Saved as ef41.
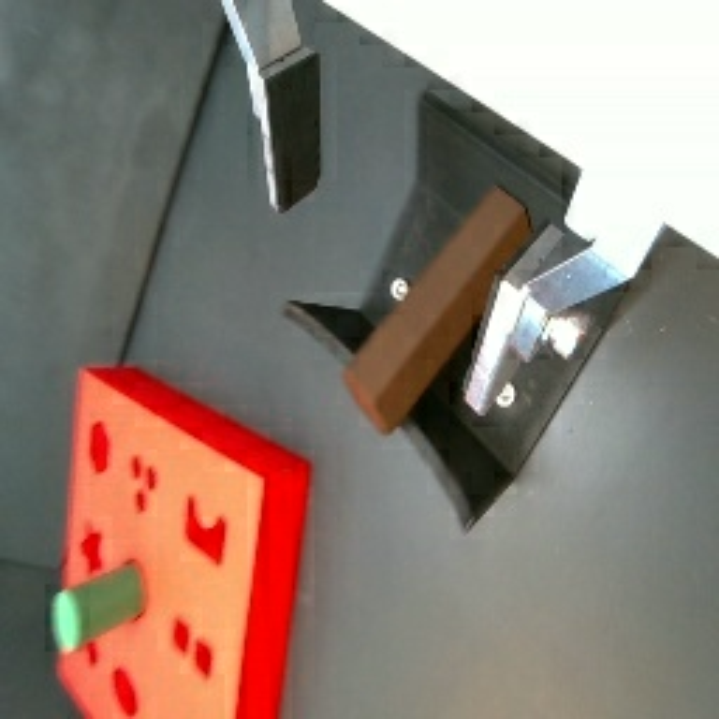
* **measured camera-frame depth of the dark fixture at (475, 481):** 8 inches
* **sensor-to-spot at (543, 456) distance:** 9 inches
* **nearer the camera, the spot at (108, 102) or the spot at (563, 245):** the spot at (563, 245)
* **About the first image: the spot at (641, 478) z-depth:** 8 inches
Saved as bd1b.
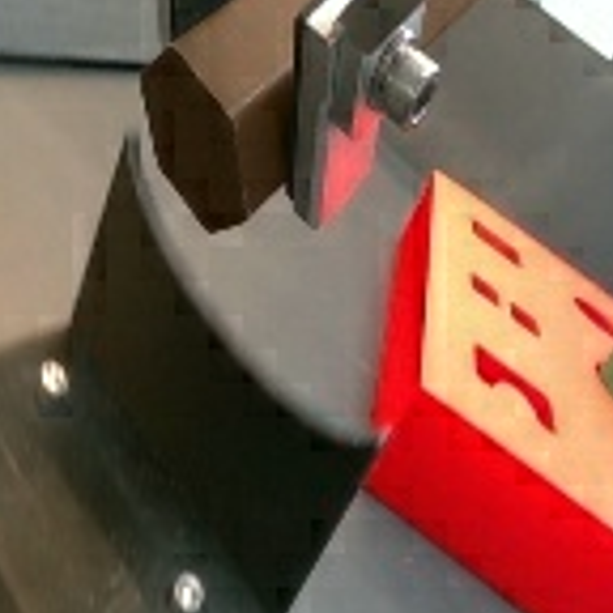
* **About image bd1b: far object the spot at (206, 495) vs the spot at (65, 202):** the spot at (65, 202)
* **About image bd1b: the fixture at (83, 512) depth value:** 8 inches
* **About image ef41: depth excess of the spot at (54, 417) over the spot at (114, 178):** 3 inches
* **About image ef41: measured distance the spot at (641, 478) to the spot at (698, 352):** 2 inches
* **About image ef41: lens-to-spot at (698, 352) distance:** 8 inches
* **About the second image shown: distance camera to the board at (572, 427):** 13 inches
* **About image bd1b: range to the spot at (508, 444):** 11 inches
